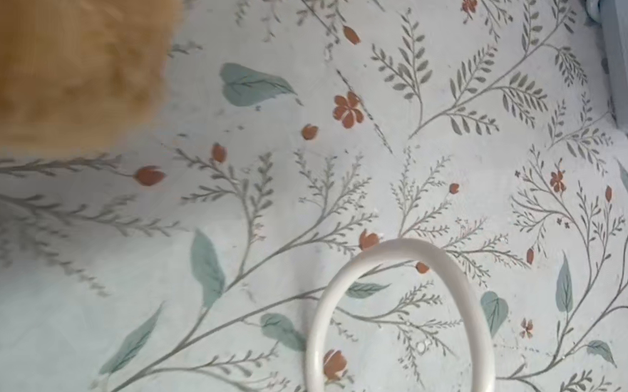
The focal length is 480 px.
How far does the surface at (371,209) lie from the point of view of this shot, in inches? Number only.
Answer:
8.6
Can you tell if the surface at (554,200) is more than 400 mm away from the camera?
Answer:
no
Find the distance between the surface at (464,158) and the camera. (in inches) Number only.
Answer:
9.5
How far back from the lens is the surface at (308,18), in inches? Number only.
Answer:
8.8
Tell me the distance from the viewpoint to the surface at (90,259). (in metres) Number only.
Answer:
0.181
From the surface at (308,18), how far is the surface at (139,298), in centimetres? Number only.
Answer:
13.2
